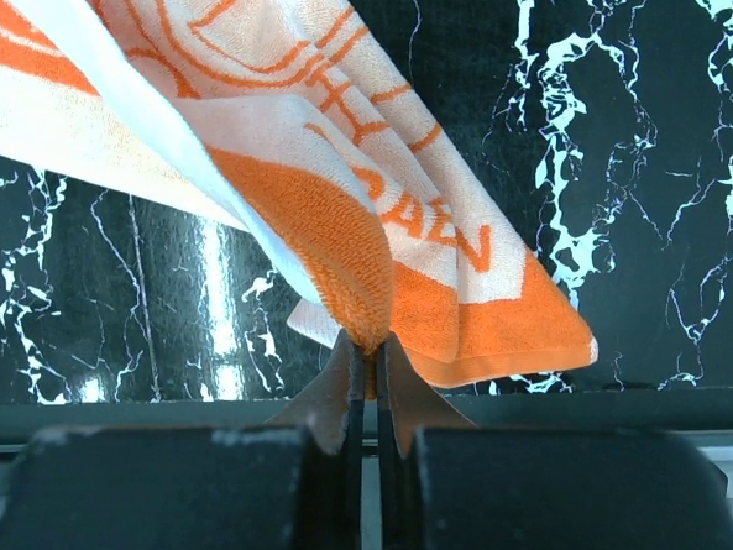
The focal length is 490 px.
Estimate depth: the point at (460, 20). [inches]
From where the picture was taken, the point at (460, 20) is about 10.4 in away.
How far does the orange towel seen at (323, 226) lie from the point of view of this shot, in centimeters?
From the lens, the orange towel seen at (323, 226) is about 15.5 cm away.
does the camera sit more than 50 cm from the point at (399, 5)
No
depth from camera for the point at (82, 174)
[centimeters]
The depth of the point at (82, 174) is 29.0 cm.
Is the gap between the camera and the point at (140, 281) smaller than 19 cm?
No
